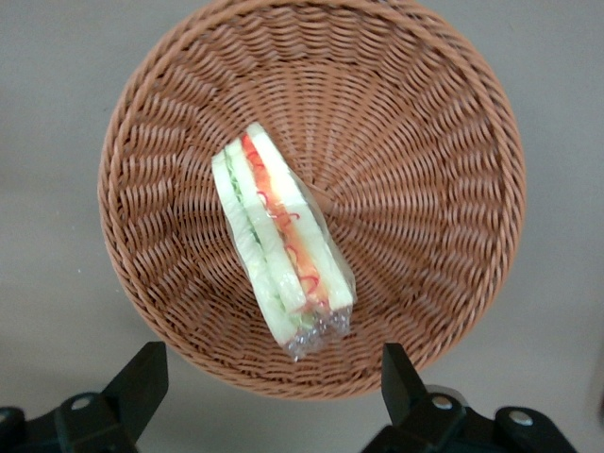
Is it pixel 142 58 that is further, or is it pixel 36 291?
pixel 36 291

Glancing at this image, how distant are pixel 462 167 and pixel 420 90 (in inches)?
2.56

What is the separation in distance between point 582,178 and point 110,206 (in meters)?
0.365

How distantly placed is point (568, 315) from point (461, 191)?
16.4 cm

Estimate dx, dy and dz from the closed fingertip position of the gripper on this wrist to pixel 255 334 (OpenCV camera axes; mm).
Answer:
(-29, 34, 143)

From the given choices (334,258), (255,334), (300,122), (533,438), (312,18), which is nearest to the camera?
(533,438)

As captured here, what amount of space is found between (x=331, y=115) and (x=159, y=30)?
0.479 ft

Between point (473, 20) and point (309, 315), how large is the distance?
9.91 inches

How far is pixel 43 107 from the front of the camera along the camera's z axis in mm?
288

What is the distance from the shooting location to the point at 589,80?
11.09 inches

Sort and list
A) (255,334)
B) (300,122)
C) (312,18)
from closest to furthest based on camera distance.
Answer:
(312,18) < (300,122) < (255,334)

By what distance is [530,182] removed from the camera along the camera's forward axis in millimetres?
299

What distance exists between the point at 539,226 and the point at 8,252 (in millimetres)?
455

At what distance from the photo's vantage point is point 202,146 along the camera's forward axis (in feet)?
0.930

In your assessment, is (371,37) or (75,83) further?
(75,83)

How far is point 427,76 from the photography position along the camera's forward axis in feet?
0.822

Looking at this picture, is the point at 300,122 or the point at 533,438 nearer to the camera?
the point at 533,438

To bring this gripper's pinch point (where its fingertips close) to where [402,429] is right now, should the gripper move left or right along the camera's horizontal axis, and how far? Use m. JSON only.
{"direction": "right", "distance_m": 0.036}

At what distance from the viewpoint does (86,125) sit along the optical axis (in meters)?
0.291

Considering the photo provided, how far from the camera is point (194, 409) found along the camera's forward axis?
1.139 ft

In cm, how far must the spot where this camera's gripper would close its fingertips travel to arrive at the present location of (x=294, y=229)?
7.3

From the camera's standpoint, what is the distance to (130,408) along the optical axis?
0.117 m

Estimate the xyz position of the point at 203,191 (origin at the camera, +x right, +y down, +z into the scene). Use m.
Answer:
(-0.080, -0.032, 0.289)

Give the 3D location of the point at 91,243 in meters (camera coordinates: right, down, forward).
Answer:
(-0.183, 0.010, 0.312)

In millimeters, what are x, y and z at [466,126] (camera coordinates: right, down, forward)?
(113, -73, 254)

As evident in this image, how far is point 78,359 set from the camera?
336mm

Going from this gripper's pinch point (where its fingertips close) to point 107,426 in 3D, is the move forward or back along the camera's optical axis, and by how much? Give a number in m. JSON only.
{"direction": "back", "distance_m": 0.071}
